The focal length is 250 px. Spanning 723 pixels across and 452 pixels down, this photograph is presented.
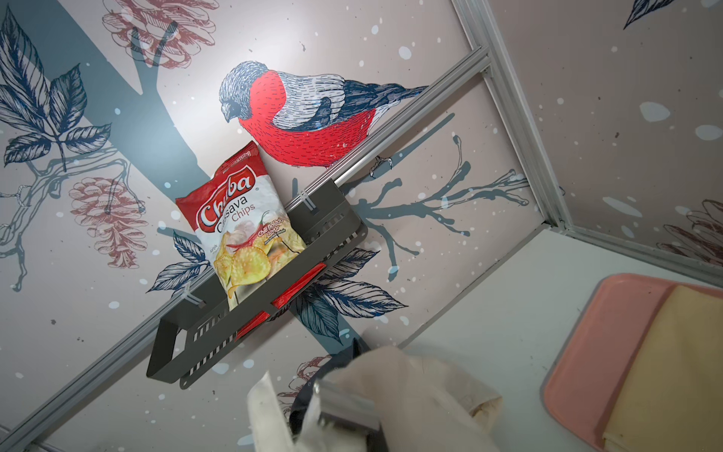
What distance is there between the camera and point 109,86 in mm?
425

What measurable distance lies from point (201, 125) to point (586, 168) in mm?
760

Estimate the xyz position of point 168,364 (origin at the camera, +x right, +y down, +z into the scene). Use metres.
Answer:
(-0.293, 0.199, 0.383)

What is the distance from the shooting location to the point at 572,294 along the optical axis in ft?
1.569

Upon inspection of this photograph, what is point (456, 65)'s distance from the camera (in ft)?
1.657

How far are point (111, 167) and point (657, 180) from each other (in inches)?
37.09

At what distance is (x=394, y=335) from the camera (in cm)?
67.3

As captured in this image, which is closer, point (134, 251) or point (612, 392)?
point (612, 392)

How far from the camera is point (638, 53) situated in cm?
34.1

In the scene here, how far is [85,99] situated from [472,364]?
0.815 meters

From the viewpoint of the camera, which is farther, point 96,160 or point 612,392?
point 96,160

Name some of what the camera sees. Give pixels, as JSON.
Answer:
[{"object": "metal buckle", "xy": [346, 406]}]

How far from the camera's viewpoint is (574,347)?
411 mm

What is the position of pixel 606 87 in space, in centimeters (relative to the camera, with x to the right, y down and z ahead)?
(38.3, -20.0, 39.9)

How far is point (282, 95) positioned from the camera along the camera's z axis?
1.605 ft

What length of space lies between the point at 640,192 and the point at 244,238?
69.9 centimetres

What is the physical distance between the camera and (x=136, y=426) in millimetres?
573

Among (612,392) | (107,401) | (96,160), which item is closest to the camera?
(612,392)
